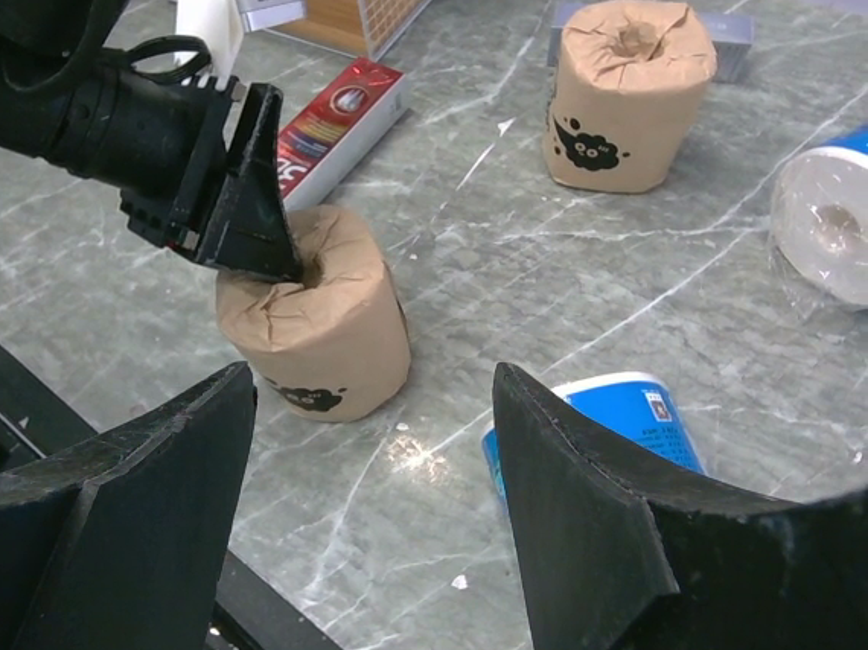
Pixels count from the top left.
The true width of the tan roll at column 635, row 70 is 10.0 cm.
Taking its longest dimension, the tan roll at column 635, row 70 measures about 14.0 cm.
